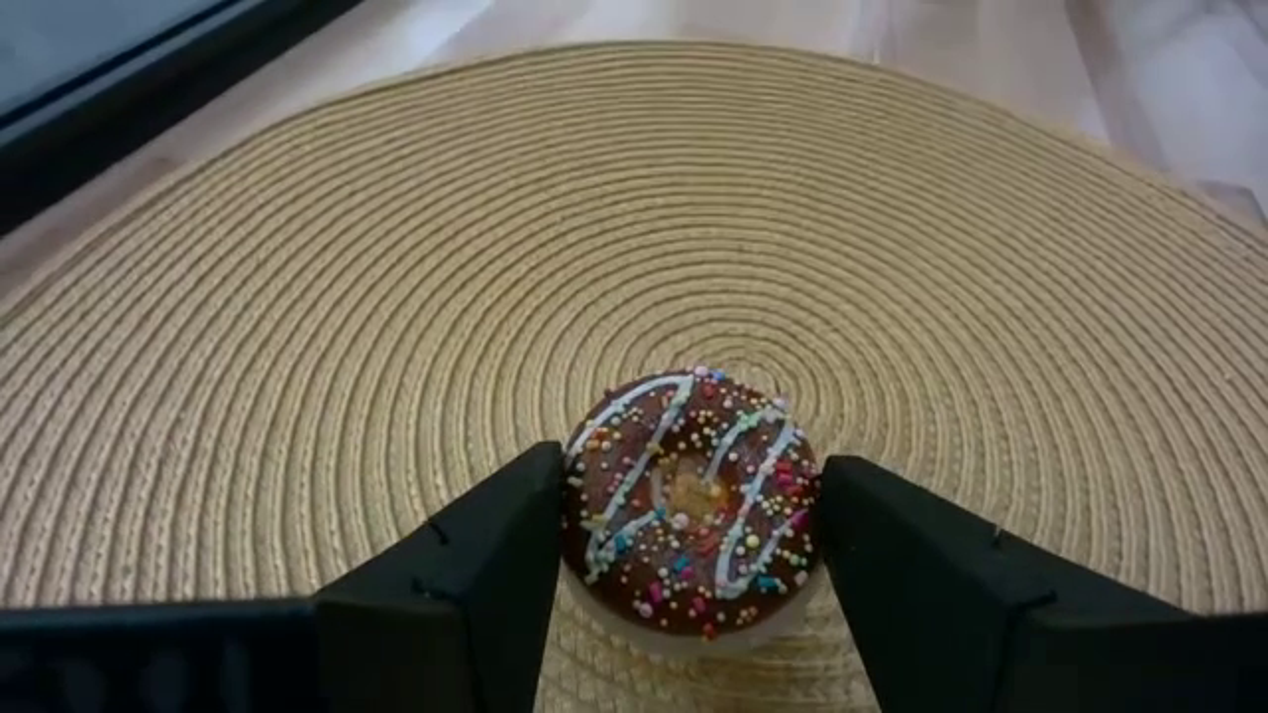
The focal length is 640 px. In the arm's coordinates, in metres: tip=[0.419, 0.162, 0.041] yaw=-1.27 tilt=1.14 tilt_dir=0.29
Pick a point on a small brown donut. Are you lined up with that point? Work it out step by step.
Small brown donut: at (692, 498)
Spot straight below the gripper: (698, 474)
Error right in the image ≈ -0.001 m
Error up in the image ≈ -0.006 m
Image right, in the arm's axes = (cos(yaw), sin(yaw)) = (cos(-1.27), sin(-1.27)) = (0.296, -0.955)
Image up, in the arm's axes = (-sin(yaw), cos(yaw)) = (0.955, 0.296)
Move = error right × image right + error up × image up = -0.001 × (0.296, -0.955) + (-0.006) × (0.955, 0.296) = (-0.006, -0.001) m
New position = tip + move = (0.419, 0.162) + (-0.006, -0.001) = (0.413, 0.161) m
Distance to move = √((-0.006)² + (-0.001)²) = 0.006 m
Lined up (within 0.02 m)? 0.006 < 0.02, so yes
